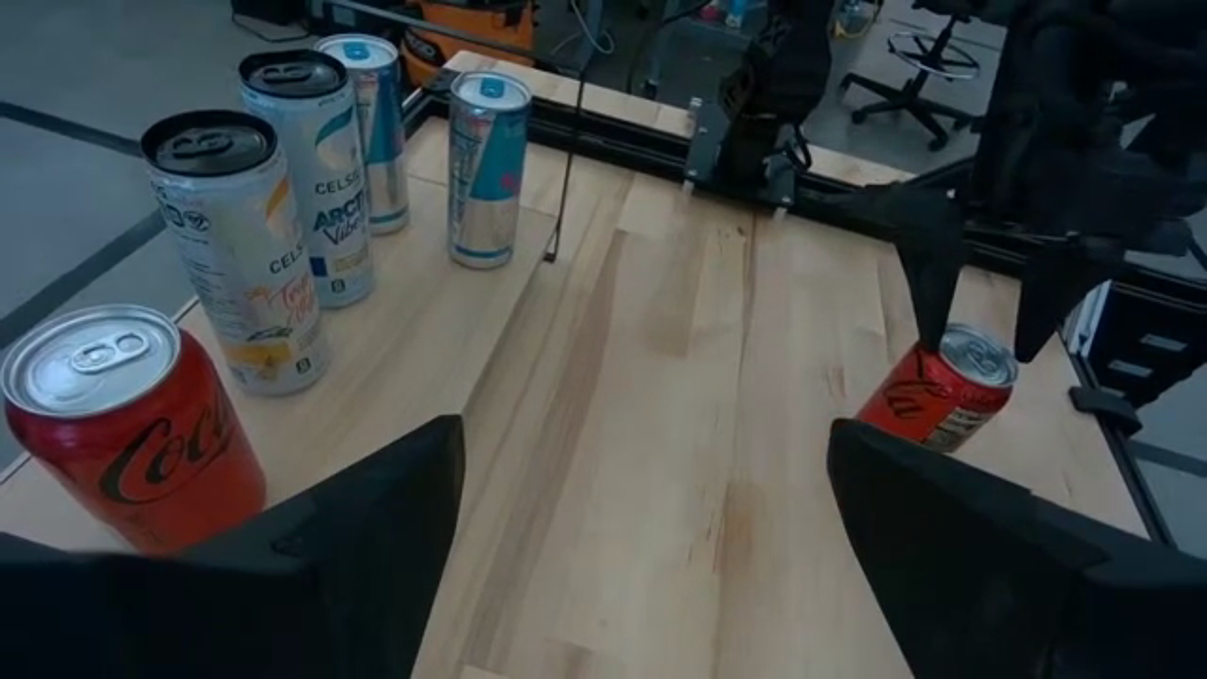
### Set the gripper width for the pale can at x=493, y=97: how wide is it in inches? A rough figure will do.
2

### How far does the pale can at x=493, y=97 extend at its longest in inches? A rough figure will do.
5

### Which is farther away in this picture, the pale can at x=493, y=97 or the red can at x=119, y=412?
pale can

